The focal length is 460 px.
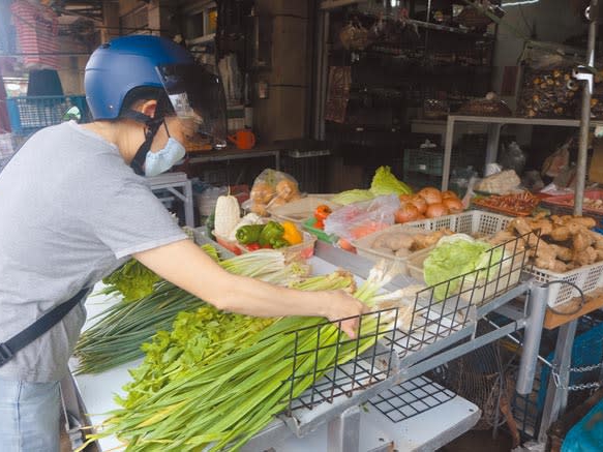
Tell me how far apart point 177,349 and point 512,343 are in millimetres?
2345

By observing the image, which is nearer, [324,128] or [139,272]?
[139,272]

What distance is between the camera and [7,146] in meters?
5.32

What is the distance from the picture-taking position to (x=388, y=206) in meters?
2.85

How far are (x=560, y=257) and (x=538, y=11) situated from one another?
773cm

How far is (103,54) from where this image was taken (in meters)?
1.47

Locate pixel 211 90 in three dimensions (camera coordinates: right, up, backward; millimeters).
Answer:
(-293, 441, -1488)

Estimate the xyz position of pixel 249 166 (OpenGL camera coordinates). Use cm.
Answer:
(-79, 92, -702)

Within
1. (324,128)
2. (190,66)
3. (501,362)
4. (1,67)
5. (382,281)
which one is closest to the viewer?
(190,66)

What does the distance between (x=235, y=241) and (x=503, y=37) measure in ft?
26.6

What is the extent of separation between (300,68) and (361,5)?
131cm

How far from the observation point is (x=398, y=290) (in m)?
1.86

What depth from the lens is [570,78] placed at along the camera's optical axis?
11.8 feet

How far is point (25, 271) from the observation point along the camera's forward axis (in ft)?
4.32

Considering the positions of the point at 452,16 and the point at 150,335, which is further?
the point at 452,16

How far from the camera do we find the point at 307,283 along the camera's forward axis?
1.88 m

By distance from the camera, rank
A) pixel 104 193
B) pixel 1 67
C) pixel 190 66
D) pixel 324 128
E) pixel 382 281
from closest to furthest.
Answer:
pixel 104 193 < pixel 190 66 < pixel 382 281 < pixel 1 67 < pixel 324 128

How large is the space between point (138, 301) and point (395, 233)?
136cm

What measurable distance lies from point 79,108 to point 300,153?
9.91 feet

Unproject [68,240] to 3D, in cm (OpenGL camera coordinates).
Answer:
(-66, -4, -129)

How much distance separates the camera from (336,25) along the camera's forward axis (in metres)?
6.90

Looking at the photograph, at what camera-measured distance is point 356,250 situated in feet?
8.29

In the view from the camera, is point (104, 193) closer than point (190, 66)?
Yes
